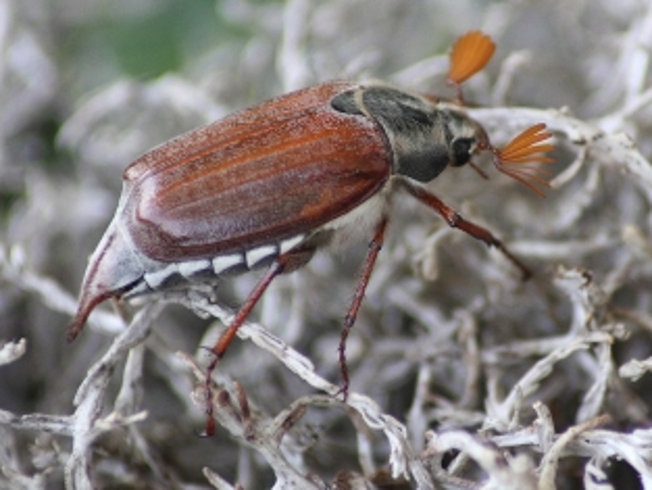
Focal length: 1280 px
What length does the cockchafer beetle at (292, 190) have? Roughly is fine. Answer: 1 inch
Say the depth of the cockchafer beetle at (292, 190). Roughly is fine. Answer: 3 inches
